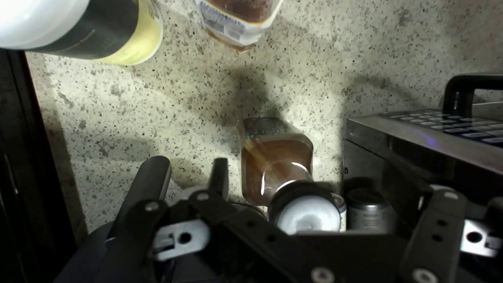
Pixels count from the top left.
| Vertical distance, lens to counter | 0.357 m |
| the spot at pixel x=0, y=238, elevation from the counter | 0.058 m |
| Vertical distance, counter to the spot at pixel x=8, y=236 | 0.058 m |
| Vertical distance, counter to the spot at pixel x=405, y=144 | 0.142 m |
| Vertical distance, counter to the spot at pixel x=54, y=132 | 0.000 m |
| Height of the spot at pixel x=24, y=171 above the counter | 0.021 m |
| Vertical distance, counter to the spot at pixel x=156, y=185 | 0.090 m |
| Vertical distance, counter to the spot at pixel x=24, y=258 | 0.059 m |
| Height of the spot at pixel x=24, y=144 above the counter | 0.018 m |
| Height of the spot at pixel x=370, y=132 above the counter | 0.084 m |
